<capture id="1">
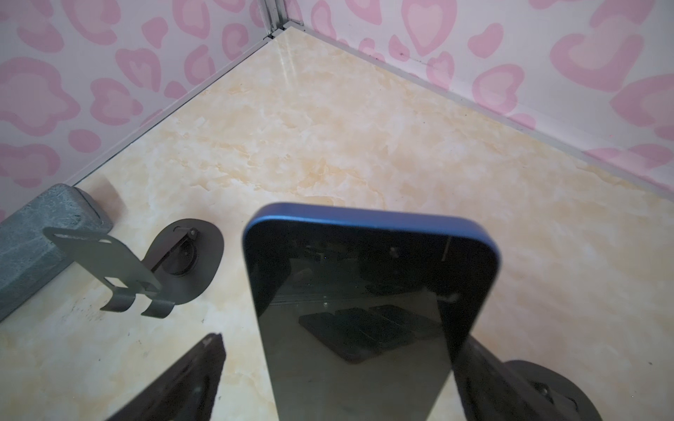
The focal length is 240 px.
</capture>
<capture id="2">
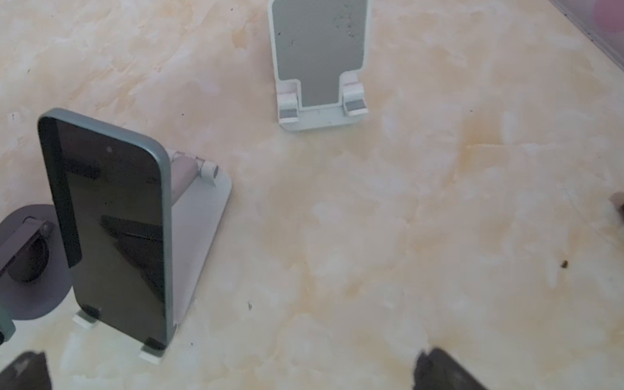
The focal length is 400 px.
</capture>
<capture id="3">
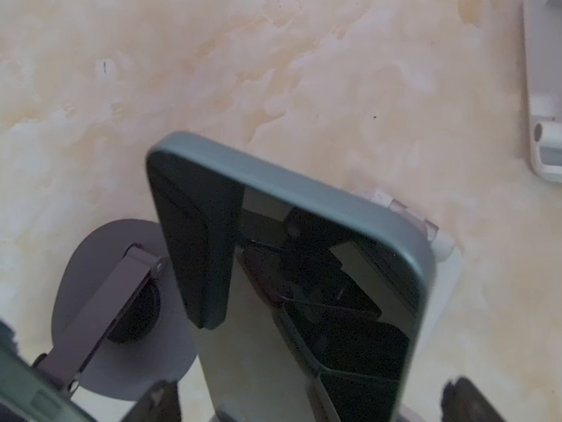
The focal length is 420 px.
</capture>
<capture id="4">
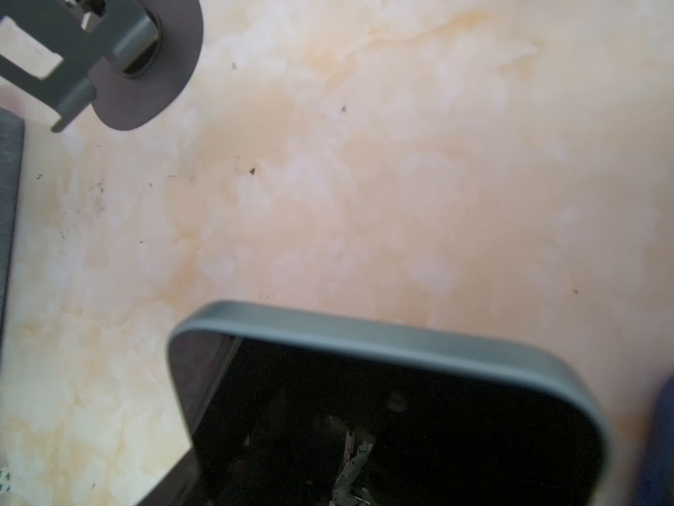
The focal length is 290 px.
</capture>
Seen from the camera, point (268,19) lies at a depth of 13.0 cm.
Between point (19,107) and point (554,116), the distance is 29.2 cm.
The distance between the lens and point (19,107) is 19.2 cm.
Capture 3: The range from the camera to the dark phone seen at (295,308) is 10.4 cm.
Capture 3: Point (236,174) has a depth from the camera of 8.7 cm.
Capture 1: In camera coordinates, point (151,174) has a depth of 29.3 cm.
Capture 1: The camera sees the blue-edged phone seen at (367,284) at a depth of 6.8 cm.
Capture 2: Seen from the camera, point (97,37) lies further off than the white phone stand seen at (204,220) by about 6.0 cm.
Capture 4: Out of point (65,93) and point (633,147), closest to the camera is point (633,147).
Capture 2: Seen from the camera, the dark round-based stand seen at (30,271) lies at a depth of 27.3 cm.
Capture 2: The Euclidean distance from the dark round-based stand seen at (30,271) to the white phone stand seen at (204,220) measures 13.9 cm.
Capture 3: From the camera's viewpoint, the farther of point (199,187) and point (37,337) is point (37,337).
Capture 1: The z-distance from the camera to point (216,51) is 42.3 cm.
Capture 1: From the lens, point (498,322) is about 20.0 cm away.
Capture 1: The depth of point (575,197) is 24.3 cm.
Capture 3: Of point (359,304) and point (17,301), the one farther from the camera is point (17,301).
